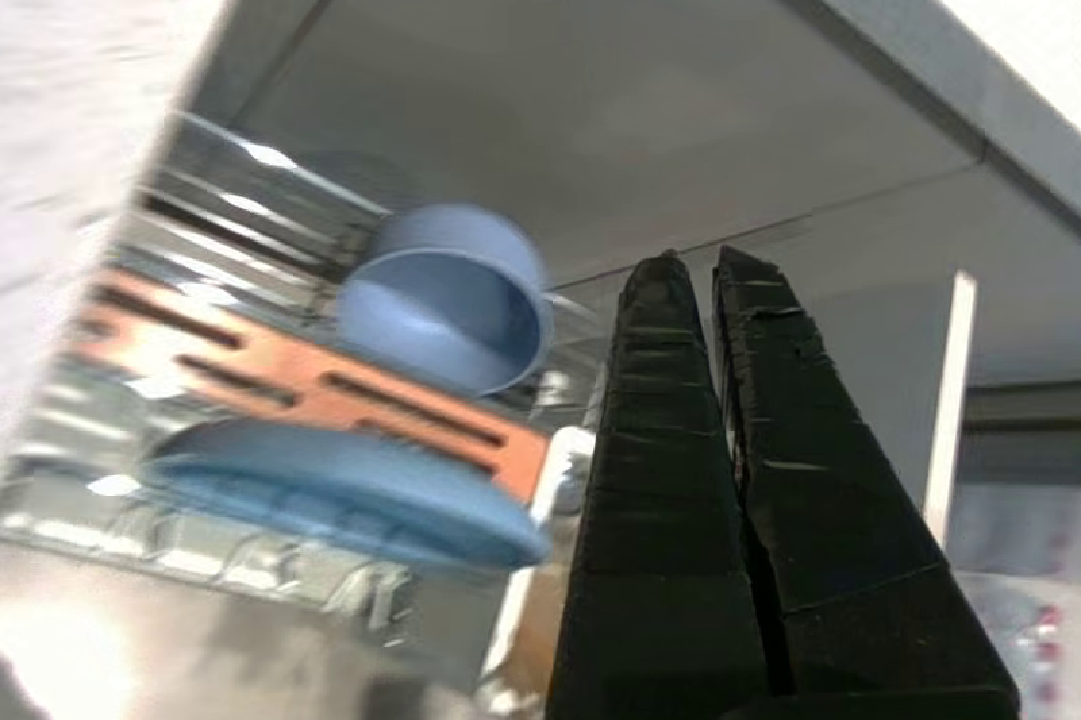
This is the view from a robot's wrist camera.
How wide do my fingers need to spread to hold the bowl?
Roughly 10.1 centimetres.
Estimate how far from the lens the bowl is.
Roughly 47.4 centimetres.
